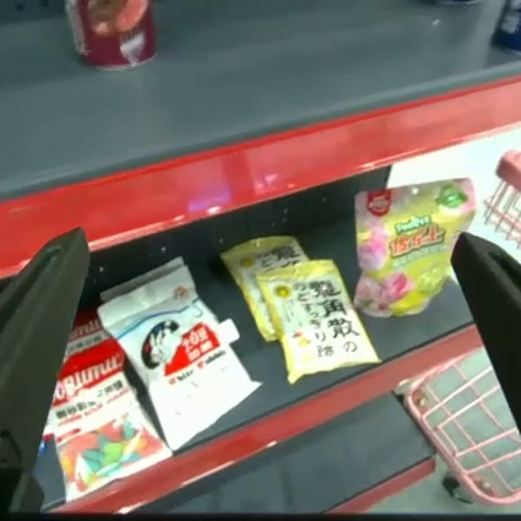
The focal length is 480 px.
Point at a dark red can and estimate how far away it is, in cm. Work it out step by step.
Position in the image: (109, 31)
Edges: (74, 34), (154, 34)
Size in pixels = 154 - 74 = 80 px
Actual size: about 6.1 cm
Depth = focal length * actual size / size in pixels = 480 * 6.1 / 80 = 36.6 cm
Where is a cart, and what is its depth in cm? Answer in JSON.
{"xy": [478, 476], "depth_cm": 93.3}
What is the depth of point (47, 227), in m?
0.265
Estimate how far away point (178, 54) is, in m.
0.382
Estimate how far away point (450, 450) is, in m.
1.017
